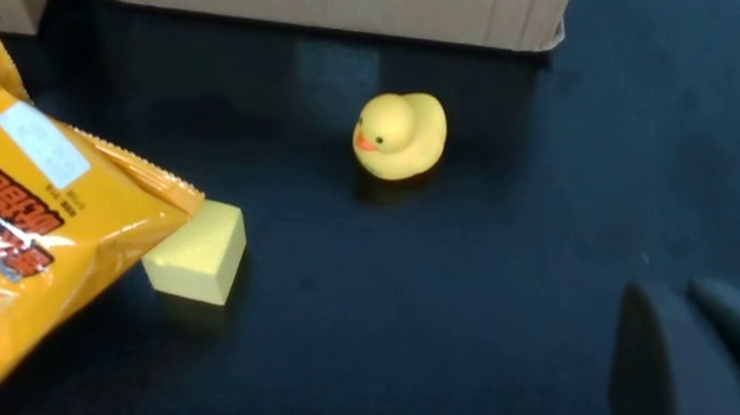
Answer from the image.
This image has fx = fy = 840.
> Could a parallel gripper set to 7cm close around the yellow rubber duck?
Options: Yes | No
Yes
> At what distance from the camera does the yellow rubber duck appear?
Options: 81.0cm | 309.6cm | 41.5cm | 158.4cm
41.5cm
